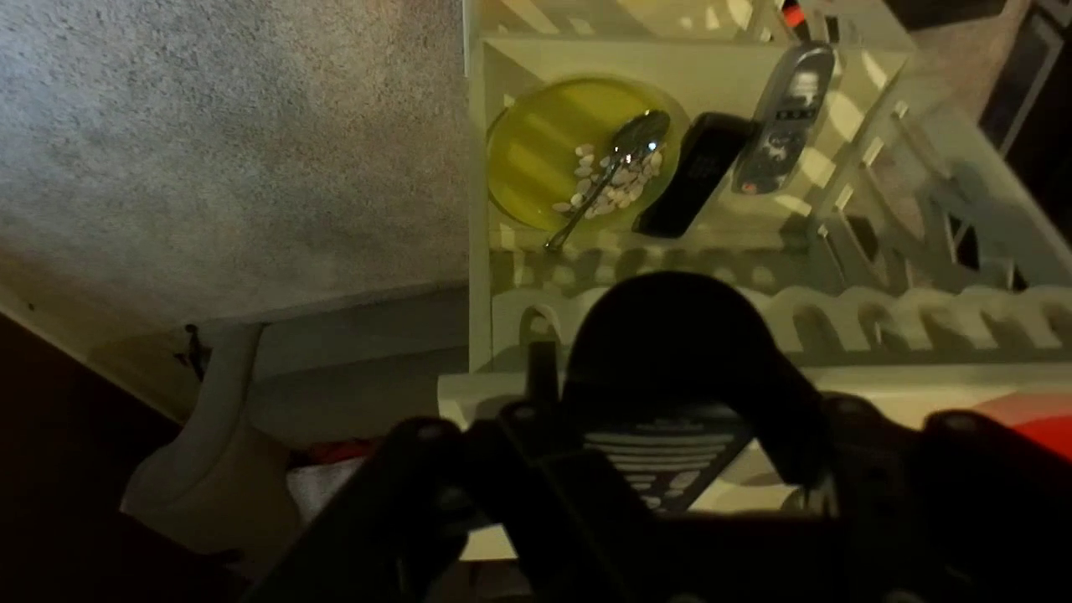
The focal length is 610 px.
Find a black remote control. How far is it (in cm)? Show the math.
Location: (720, 132)
Opposite edges: (651, 235), (731, 115)
Span in pixels = √((731 - 651)² + (235 - 115)²) = 144 px
True span ≈ 14.8 cm
Distance from the camera = focal length × true span / span in pixels = 610 × 14.8 / 144 = 62.7 cm
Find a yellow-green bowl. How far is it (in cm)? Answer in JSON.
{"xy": [574, 111], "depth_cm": 55.5}
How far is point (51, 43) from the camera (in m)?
1.303
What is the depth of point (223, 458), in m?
1.795
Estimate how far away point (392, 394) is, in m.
1.855
